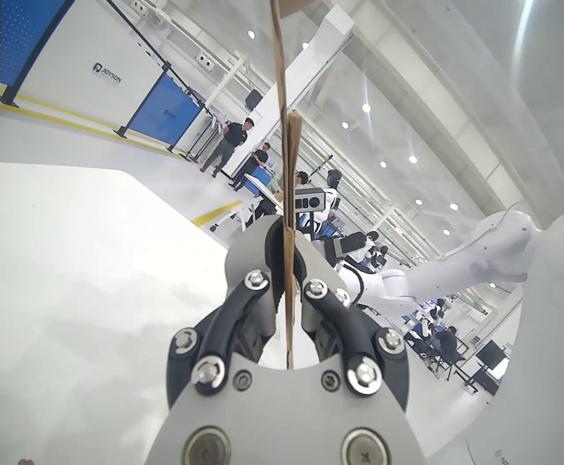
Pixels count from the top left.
(1) The point at column 391, row 33 vs the cardboard at column 286, row 247: is the first one farther from the camera?
Solution: yes
(2) What's the range from the camera to the point at column 182, row 115? Answer in meters.
Solution: 3.3
(3) Give me the depth of the point at column 312, row 72. Answer in meters.
Solution: 3.1
(4) Say the depth of the point at column 146, row 143. Answer in meters.
Solution: 3.1
